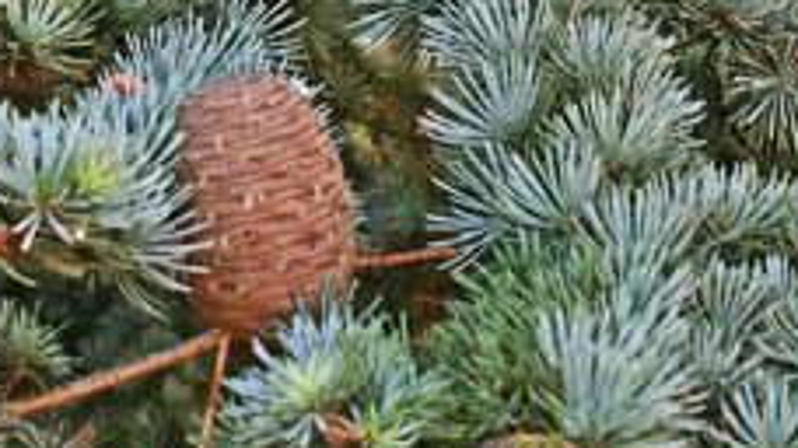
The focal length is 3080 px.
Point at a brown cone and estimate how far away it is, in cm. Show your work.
Position in the image: (264, 201)
Endpoints: (253, 75), (274, 320)
Apparent size = sqrt((274 - 253)**2 + (320 - 75)**2) = 246 px
Physical size ~ 7.6 cm
Depth = focal length * physical size / apparent size = 3080 * 7.6 / 246 = 95.2 cm
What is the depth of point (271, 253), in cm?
95.4
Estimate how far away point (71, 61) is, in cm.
104.1
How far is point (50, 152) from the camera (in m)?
0.915
